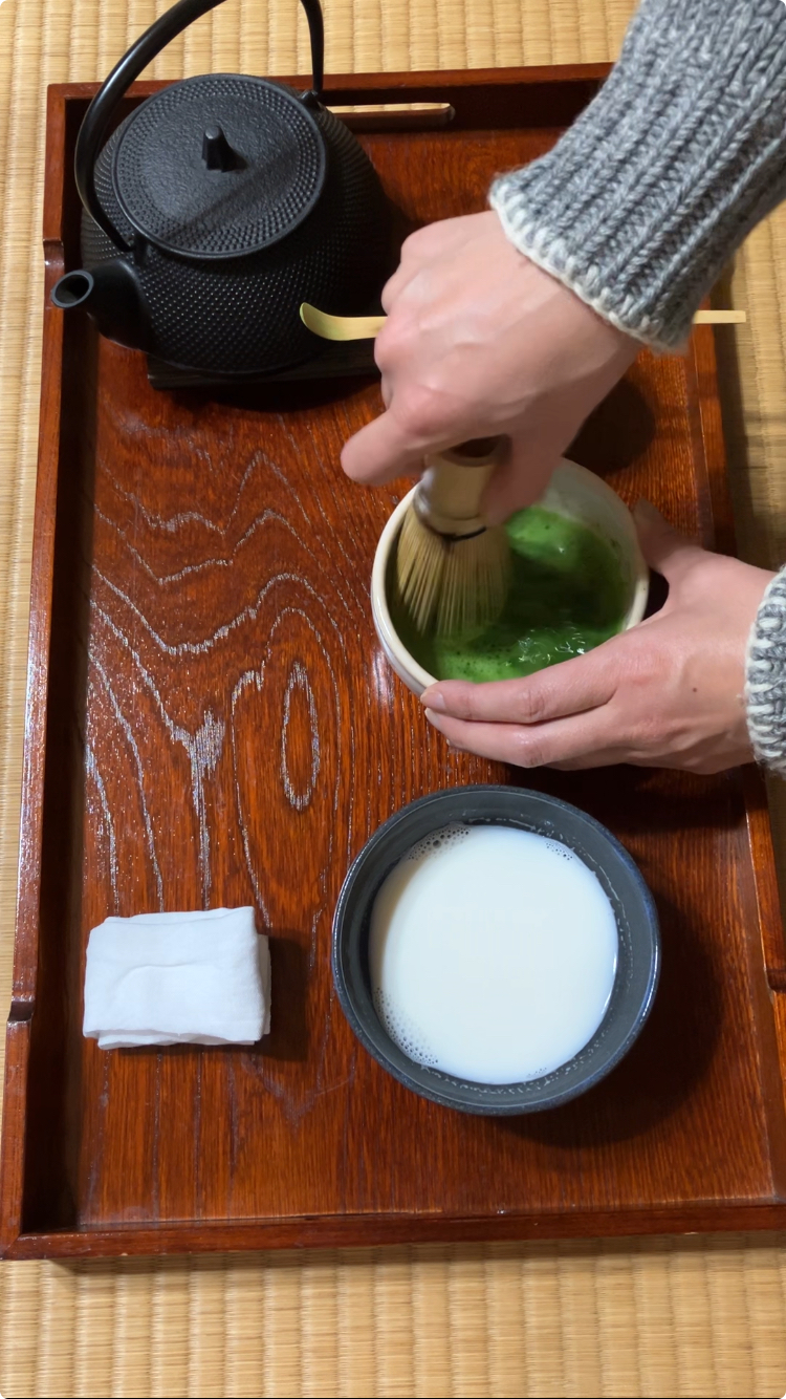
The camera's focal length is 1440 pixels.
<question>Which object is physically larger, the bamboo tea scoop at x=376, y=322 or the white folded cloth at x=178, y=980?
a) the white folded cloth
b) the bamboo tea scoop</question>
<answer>b)</answer>
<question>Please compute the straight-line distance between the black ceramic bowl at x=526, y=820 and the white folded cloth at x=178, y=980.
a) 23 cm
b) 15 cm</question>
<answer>b)</answer>
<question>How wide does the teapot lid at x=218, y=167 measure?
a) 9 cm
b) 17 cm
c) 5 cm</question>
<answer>a)</answer>
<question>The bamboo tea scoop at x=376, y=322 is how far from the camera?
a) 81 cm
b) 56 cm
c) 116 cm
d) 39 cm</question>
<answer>b)</answer>
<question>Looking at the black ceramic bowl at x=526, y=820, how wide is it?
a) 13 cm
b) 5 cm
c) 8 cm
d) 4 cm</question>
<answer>a)</answer>
